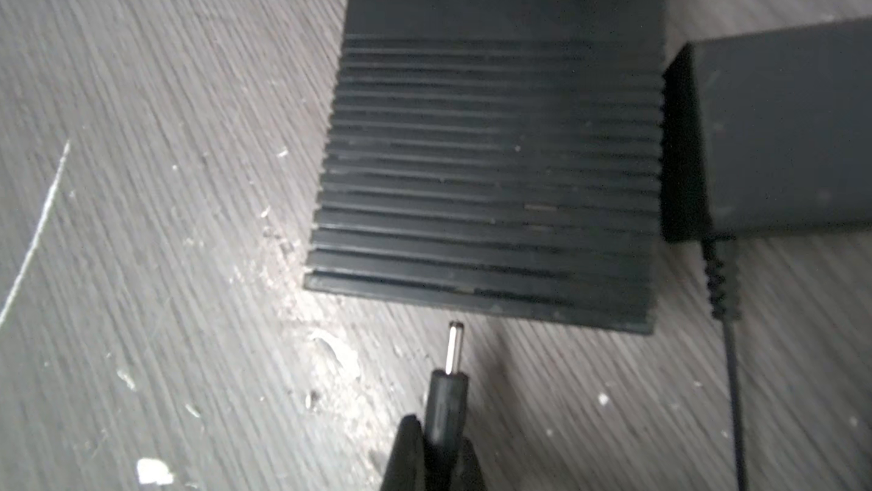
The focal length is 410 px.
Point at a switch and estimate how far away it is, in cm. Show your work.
Location: (493, 173)
Opposite edges: (337, 76), (663, 95)
Span in the image = sqrt((663 - 337)**2 + (95 - 76)**2) = 327 px
Physical span ~ 6.8 cm
Depth = focal length * physical span / span in the image = 410 * 6.8 / 327 = 8.5 cm
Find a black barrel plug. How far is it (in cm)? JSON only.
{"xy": [446, 393], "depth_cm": 8.2}
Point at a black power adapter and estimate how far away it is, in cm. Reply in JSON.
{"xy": [847, 122], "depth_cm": 7.1}
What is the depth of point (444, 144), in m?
0.085
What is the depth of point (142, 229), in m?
0.121
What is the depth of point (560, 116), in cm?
8.2
